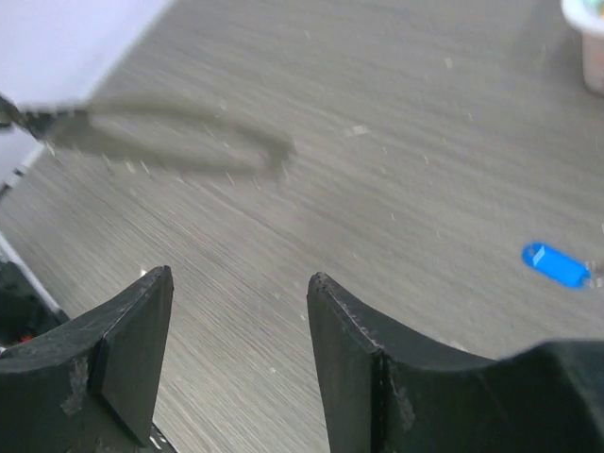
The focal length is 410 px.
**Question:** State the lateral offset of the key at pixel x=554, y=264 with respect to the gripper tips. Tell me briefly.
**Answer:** 10 inches right, approximately.

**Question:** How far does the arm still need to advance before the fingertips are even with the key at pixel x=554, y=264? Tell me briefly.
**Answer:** 4 inches ahead.

